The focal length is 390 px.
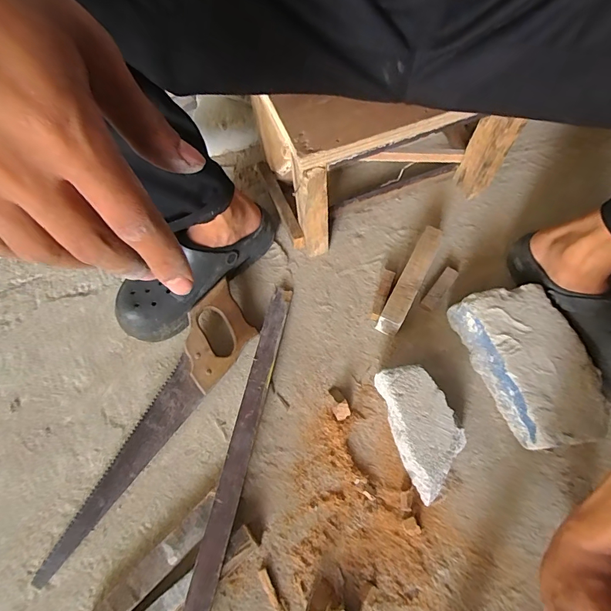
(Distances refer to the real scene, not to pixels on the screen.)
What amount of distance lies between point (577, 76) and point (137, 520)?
656 mm

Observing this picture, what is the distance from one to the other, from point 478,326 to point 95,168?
1.586ft

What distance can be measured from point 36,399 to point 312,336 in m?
0.41

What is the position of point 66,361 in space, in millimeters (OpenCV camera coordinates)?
(-355, 84, 576)

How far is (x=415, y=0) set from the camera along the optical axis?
1.062ft

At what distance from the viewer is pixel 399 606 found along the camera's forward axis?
444mm

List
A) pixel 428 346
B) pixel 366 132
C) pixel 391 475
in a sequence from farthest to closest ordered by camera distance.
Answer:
pixel 428 346 → pixel 391 475 → pixel 366 132

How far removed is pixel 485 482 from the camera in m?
0.49

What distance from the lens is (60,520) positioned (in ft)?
1.62

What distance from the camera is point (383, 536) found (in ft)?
1.55

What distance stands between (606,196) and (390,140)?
467 millimetres

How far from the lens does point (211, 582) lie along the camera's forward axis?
43.1 centimetres

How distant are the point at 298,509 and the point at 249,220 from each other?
0.40 meters

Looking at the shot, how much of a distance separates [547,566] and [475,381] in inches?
8.96

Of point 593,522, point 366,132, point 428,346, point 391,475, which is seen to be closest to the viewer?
point 593,522

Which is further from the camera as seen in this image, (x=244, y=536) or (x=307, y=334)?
(x=307, y=334)

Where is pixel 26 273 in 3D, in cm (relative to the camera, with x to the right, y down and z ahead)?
(-46.5, -5.3, 64.5)

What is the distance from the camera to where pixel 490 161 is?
0.57 metres

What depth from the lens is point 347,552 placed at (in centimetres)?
46.7

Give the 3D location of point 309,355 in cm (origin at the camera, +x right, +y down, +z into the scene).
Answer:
(0.6, 7.3, 56.5)

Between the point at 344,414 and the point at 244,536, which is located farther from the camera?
the point at 344,414

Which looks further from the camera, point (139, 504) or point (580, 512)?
point (139, 504)

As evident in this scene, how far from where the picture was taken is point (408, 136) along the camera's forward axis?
45.4cm
